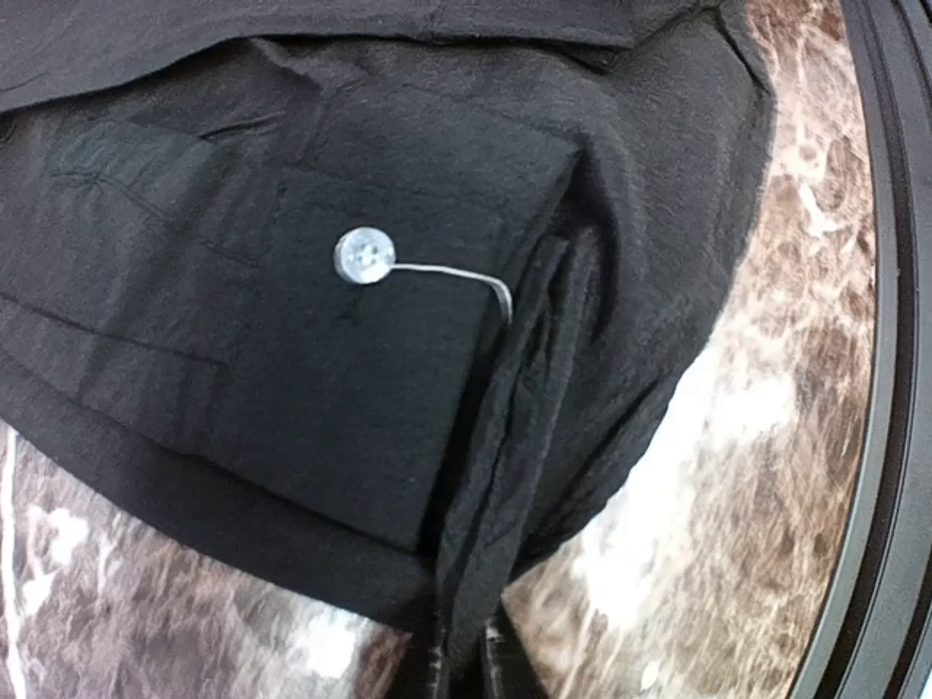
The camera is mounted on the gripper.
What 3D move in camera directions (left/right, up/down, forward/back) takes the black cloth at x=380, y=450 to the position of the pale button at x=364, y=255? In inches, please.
left: 0.2 / up: 1.5 / forward: 0.2
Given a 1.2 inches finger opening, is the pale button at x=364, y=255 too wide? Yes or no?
no
